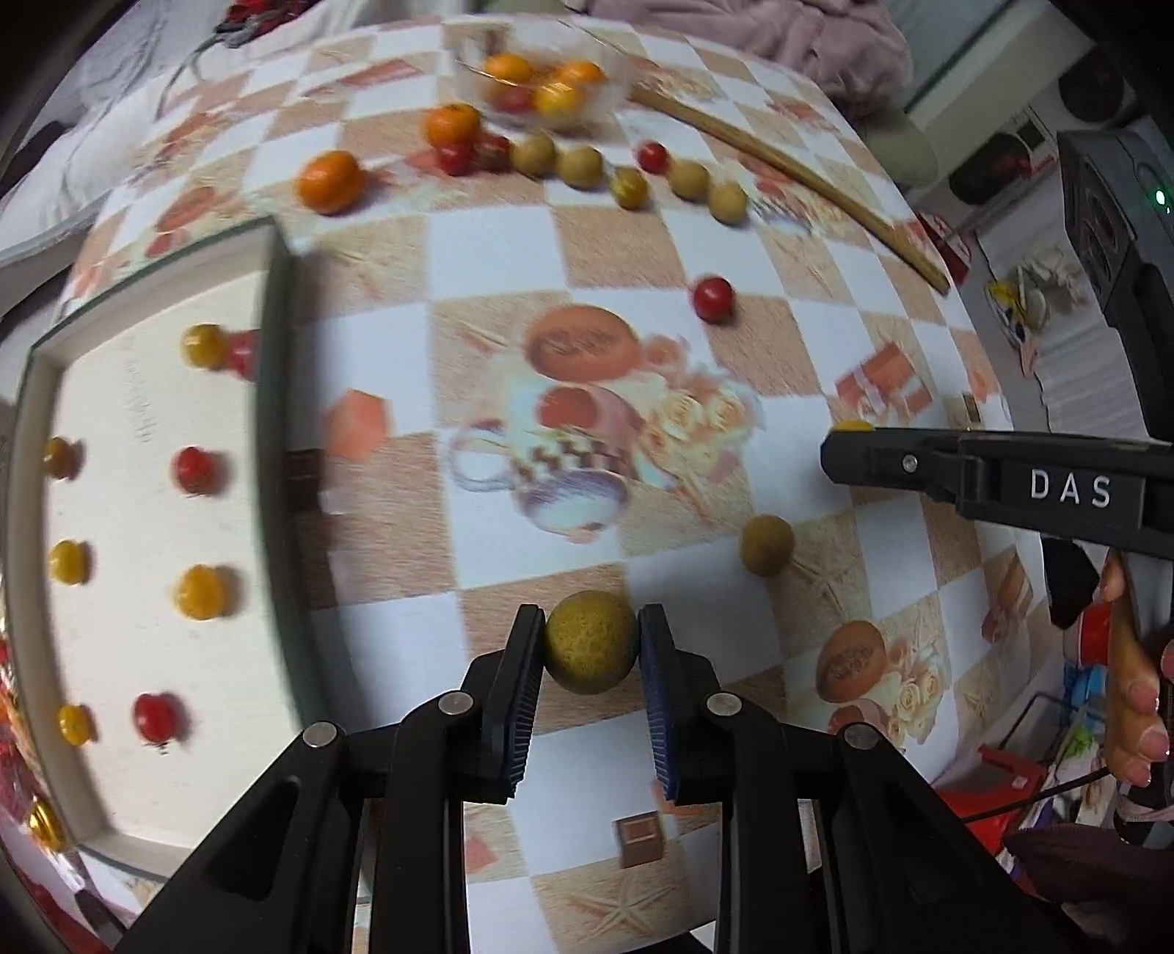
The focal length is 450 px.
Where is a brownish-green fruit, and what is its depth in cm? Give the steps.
Location: (592, 643)
Endpoints: (591, 589), (591, 694)
Span in the image = 694 − 589 = 105 px
Physical span ≈ 2.7 cm
Distance = focal length × physical span ÷ span in the image = 450 × 2.7 ÷ 105 = 11.6 cm
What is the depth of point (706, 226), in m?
0.23
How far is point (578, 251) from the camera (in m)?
0.21
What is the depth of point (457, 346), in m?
0.18
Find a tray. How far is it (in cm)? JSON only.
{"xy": [275, 411], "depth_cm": 15.1}
